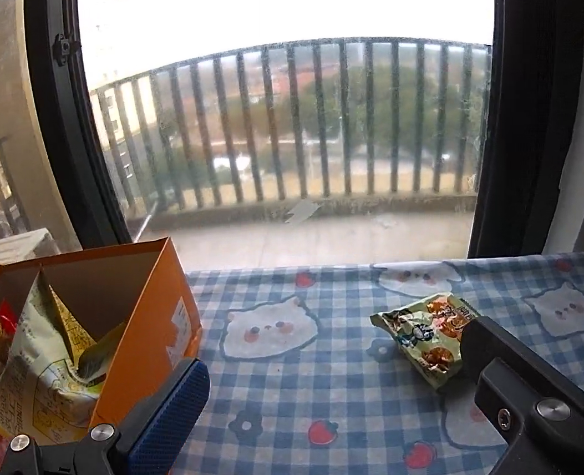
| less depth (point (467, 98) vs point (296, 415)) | point (296, 415) |
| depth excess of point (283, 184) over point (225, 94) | 79 mm |
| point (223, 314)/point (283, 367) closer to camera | point (283, 367) |
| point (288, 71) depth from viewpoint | 487 mm |
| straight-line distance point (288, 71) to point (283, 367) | 420 mm |
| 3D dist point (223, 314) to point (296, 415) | 151 mm |
